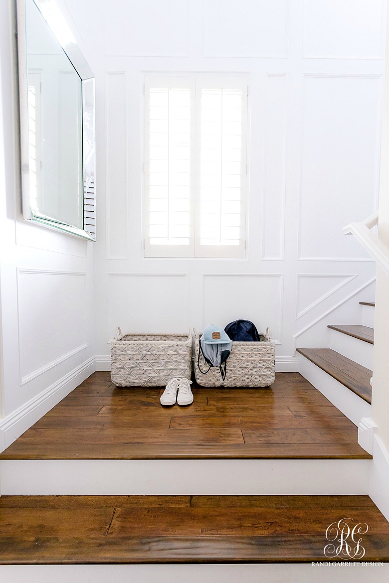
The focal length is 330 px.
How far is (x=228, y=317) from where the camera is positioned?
2469 mm

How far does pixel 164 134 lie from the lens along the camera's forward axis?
7.79ft

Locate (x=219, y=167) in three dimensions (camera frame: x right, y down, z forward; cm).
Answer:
(18, -89, 239)

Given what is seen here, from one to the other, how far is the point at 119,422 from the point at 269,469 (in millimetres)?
729

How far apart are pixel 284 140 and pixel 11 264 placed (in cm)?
199

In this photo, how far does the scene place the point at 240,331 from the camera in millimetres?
2350

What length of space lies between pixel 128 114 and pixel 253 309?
1.67m

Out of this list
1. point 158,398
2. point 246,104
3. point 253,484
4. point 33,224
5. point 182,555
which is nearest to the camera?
point 182,555

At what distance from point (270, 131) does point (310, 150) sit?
1.07ft

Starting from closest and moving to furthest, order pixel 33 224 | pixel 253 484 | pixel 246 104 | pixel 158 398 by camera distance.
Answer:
pixel 253 484, pixel 33 224, pixel 158 398, pixel 246 104

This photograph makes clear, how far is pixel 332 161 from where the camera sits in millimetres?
2404

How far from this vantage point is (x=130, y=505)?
127 cm

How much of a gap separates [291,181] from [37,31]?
1.73m

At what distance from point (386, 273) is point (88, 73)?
218cm

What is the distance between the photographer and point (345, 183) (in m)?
2.42

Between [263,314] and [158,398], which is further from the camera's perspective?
[263,314]

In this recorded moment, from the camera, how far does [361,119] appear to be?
7.82 ft

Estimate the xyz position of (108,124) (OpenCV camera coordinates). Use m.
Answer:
(-0.61, -1.19, 2.37)

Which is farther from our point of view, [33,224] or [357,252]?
[357,252]

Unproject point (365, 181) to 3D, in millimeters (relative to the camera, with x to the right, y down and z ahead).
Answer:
(1246, -800, 2412)

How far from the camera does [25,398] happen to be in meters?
1.53

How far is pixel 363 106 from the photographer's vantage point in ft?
7.80
